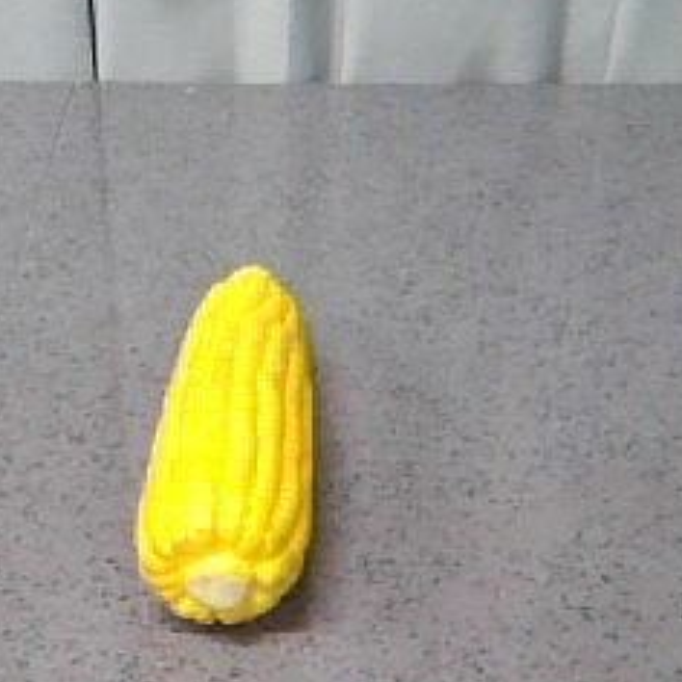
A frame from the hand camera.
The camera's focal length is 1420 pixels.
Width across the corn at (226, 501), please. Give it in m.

0.05 meters

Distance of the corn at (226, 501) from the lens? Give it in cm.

The camera is 41 centimeters from the corn at (226, 501).

